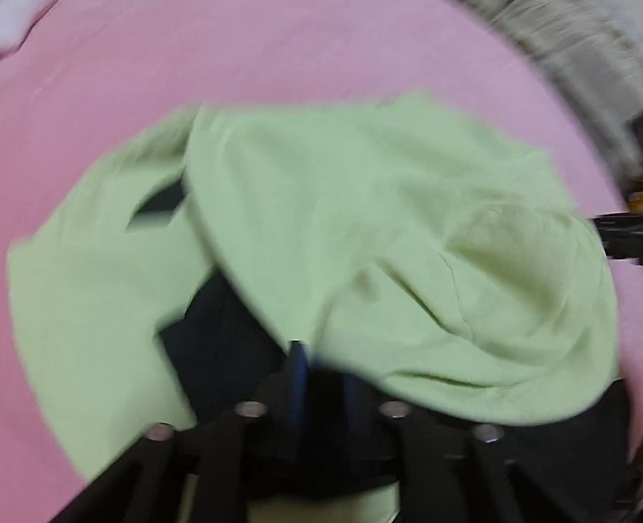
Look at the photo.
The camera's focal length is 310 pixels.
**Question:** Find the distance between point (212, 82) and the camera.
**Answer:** 25.4 cm

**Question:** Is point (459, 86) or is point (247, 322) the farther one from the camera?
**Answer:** point (459, 86)

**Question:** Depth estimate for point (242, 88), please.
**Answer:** 26.0 cm

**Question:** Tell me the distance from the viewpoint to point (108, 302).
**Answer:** 14.9 cm

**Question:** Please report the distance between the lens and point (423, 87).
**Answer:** 35.1 cm

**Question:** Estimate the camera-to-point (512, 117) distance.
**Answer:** 41.5 cm

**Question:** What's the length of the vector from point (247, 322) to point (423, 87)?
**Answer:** 37.2 cm

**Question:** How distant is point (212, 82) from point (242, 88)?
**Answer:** 3.3 cm

